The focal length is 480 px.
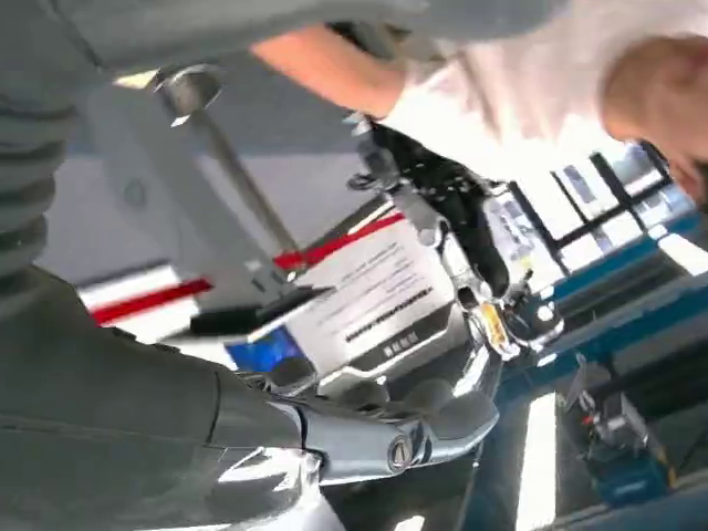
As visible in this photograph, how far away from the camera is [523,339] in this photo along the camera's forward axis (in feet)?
6.485

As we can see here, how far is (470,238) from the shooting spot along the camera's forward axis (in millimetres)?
1859

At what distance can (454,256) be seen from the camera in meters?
1.825

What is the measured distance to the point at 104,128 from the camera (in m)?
1.402

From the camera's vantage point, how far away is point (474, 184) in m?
2.013

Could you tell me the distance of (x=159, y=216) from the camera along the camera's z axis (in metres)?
1.367

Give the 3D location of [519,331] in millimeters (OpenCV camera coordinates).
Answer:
(691, 275, 1972)

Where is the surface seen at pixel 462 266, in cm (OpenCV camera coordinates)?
(41.7, 0.2, 182.0)

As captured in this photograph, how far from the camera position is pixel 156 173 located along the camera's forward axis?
1345 mm

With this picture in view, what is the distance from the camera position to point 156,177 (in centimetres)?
134.3

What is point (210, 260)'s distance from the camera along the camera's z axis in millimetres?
1341

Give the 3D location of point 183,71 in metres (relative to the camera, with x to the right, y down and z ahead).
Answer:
(-0.691, -0.787, 1.958)
